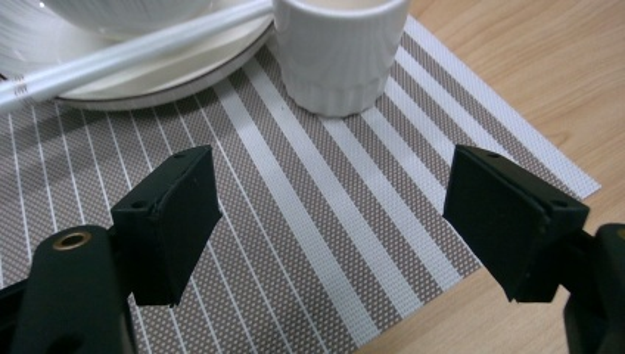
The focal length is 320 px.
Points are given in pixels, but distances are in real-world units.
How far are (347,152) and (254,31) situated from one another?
9.6cm

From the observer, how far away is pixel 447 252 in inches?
5.91

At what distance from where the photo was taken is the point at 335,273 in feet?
0.48

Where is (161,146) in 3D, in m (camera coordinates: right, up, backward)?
(-0.085, 0.017, -0.179)

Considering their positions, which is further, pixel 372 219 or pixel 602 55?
pixel 602 55

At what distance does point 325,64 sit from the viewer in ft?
0.49

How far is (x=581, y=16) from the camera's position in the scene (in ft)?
0.76

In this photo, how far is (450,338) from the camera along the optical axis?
13.4cm

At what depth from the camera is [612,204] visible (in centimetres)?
16.2

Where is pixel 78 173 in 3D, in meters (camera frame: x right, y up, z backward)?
(-0.127, 0.002, -0.172)

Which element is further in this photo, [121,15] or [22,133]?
[22,133]

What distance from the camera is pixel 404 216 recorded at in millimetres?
159

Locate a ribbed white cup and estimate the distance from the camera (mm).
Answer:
(339, 50), 142 mm

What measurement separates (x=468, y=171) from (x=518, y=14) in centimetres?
20.9

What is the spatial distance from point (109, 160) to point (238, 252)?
9.2 centimetres

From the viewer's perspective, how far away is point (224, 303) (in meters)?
0.14

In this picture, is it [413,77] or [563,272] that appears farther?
[413,77]

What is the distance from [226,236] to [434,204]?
0.342 ft
